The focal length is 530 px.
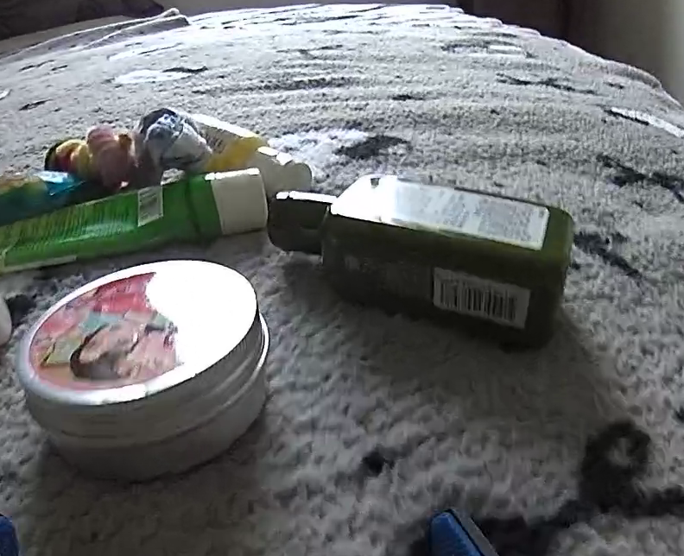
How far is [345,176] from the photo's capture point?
0.896 ft

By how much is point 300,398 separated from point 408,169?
17.8cm

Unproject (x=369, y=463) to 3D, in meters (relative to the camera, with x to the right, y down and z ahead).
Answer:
(0.008, 0.044, 0.123)

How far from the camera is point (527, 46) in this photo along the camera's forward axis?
64.8cm

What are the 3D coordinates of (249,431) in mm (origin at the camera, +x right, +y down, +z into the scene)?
(-23, 39, 131)

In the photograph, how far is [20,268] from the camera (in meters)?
0.200

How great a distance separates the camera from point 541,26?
1.472m

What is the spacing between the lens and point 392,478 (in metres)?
0.119

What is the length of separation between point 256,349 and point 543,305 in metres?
0.084

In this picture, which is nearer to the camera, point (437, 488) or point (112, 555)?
point (112, 555)

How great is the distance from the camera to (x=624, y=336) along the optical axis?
0.170 m

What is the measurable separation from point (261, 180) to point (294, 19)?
87.2 centimetres

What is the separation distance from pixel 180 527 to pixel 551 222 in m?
0.140

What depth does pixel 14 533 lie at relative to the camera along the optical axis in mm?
92

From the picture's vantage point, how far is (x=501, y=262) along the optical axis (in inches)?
5.92

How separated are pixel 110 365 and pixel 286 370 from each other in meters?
0.053

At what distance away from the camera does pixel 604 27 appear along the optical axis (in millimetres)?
1448

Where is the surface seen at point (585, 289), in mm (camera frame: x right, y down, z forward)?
(96, 1, 193)

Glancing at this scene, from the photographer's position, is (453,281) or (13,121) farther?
(13,121)

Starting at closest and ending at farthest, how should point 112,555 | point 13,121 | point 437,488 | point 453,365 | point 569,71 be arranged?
point 112,555 < point 437,488 < point 453,365 < point 13,121 < point 569,71

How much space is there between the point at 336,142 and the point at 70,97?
0.315 meters

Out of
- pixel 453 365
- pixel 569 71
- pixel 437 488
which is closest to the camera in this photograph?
pixel 437 488
